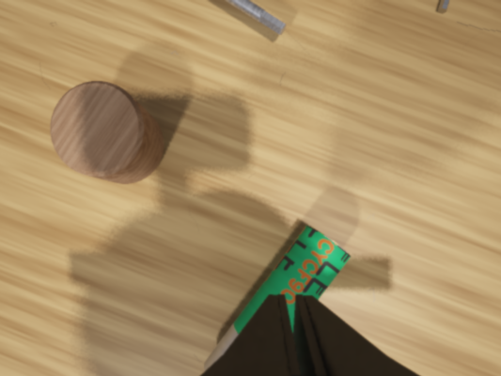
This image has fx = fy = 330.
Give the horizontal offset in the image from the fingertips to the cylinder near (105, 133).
2.4 inches to the left

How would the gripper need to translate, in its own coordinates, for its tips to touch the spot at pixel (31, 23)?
4.2 inches to the left, 3.6 inches up, 3.3 inches forward

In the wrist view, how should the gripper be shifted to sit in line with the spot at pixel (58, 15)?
3.7 inches to the left, 3.7 inches up

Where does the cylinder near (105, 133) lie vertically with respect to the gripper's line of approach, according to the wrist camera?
1.9 inches up

